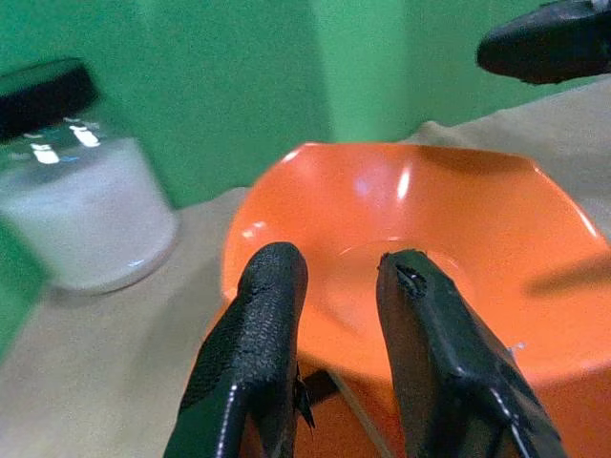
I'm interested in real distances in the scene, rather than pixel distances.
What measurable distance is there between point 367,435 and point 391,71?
305mm

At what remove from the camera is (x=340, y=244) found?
0.258 metres

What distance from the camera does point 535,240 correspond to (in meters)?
0.210

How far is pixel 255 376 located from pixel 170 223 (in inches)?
12.12

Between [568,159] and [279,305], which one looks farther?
[568,159]

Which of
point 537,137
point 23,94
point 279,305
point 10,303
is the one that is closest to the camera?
point 279,305

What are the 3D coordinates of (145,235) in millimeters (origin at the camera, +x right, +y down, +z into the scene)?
(-129, 4, 308)

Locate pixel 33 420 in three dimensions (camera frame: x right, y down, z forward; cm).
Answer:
(-16.1, 11.2, 22.7)

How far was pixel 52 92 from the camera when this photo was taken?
0.771 feet

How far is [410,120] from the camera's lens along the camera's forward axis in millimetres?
393

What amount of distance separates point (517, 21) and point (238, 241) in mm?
198

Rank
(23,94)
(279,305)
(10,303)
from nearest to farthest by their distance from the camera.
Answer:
(279,305), (23,94), (10,303)

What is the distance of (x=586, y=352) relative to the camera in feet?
0.490

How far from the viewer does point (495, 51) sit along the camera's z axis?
0.747ft

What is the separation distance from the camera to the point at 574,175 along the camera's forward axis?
1.034ft

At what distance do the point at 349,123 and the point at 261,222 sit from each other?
19.3 centimetres

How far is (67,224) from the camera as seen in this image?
0.867 feet

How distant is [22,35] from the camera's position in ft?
0.922

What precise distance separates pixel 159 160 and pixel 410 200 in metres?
0.230

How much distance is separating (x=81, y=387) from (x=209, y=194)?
0.663 feet

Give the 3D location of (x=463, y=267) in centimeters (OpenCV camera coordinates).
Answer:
(9.3, 2.3, 23.1)

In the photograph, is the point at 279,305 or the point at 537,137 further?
the point at 537,137
